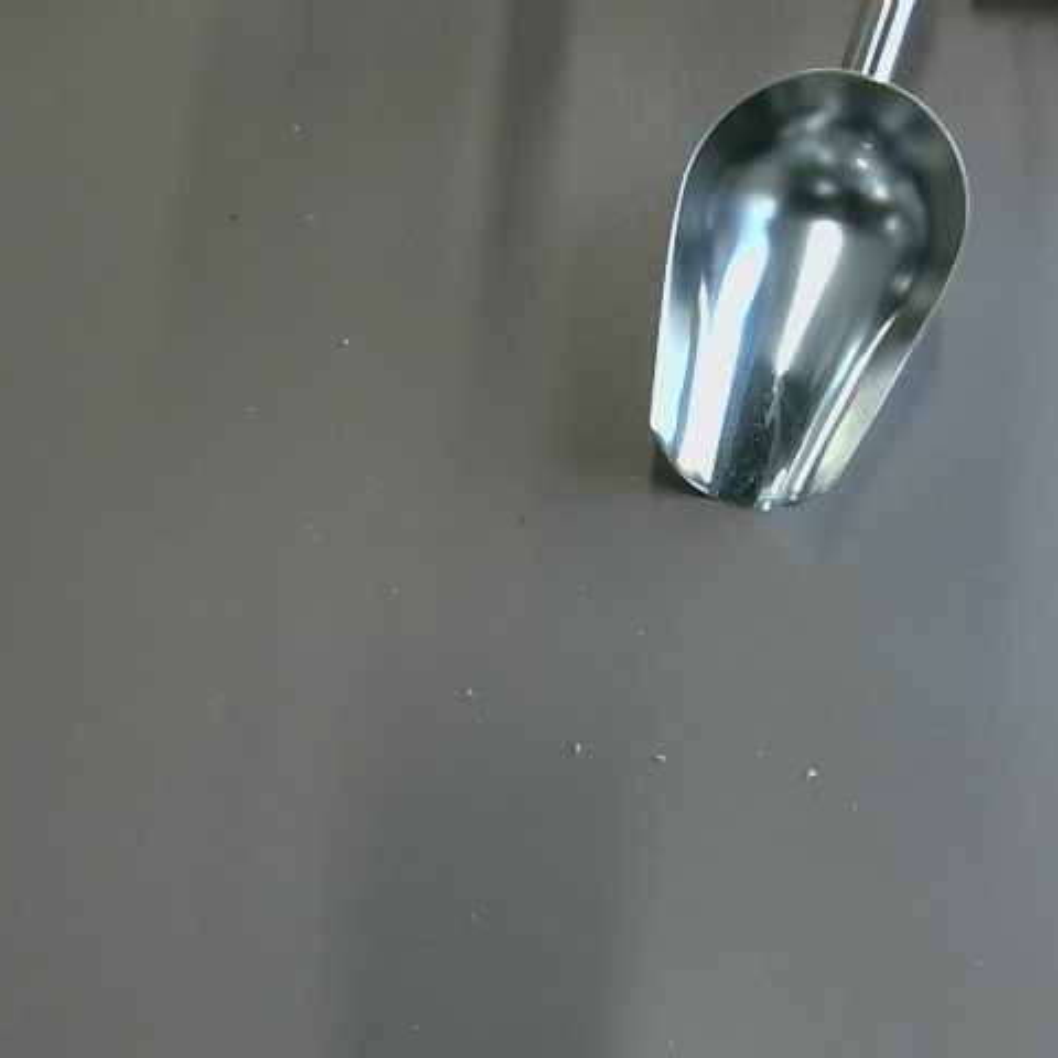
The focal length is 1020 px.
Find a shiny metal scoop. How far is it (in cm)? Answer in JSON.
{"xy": [821, 199], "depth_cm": 36.0}
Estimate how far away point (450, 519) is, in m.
0.37
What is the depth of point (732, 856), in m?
0.34
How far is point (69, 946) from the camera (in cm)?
34.8
